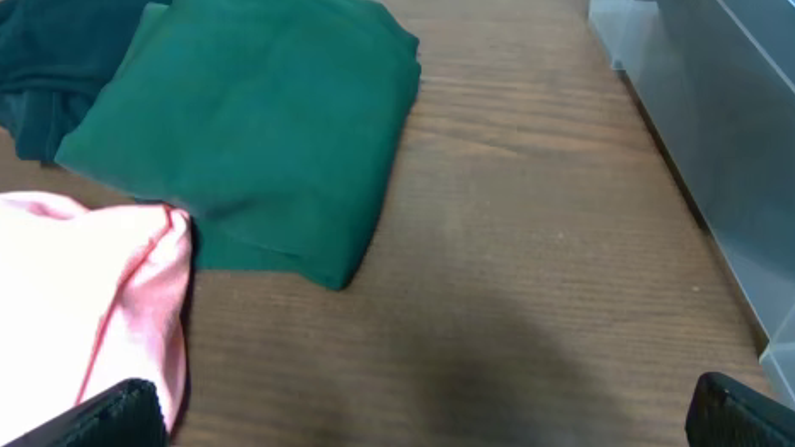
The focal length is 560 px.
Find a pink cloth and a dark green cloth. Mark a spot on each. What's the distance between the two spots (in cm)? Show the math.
Pink cloth: at (23, 285), depth ~ 20.1 cm
Dark green cloth: at (243, 123), depth ~ 23.8 cm
Offset in the image plane ~ 9.5 cm
Depth offset = 23.8 - 20.1 = 3.7 cm
Total distance = sqrt(offset in the image plane**2 + depth offset**2) = sqrt(9.5**2 + 3.7**2) = 10.2 cm
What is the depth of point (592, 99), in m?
0.343
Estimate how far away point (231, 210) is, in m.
0.239
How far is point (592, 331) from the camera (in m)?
0.240
